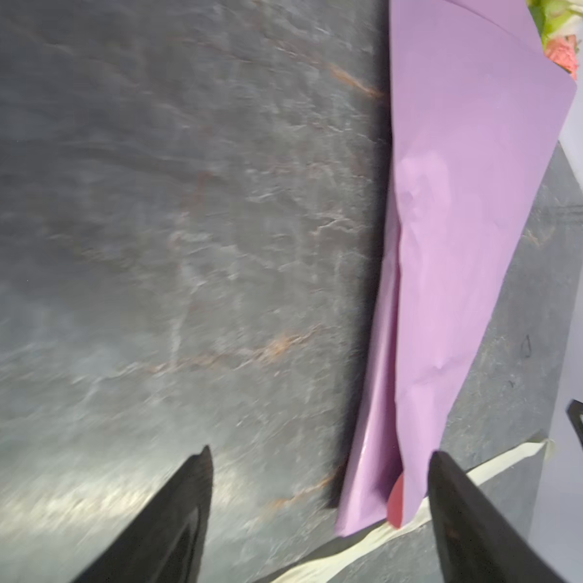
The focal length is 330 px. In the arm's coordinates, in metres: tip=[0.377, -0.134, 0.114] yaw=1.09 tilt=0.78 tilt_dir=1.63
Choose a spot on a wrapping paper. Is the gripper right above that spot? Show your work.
Wrapping paper: pixel (479, 94)
Where the gripper would land: (184, 378)
Offset right in the image ≈ 0.207 m
Offset up in the image ≈ 0.170 m
Image right, in the arm's axes = (cos(yaw), sin(yaw)) = (cos(1.09), sin(1.09)) = (0.462, 0.887)
Image up, in the arm's axes = (-sin(yaw), cos(yaw)) = (-0.887, 0.462)
Move = offset right · image right + offset up · image up = 0.207 · (0.462, 0.887) + 0.170 · (-0.887, 0.462) = (-0.055, 0.262) m
New position = tip + move = (0.377, -0.134) + (-0.055, 0.262) = (0.322, 0.128) m
Length of the move = √((-0.055)² + 0.262²) = 0.268 m
Lined up (within 0.02 m)? 0.268 ≥ 0.02, so no
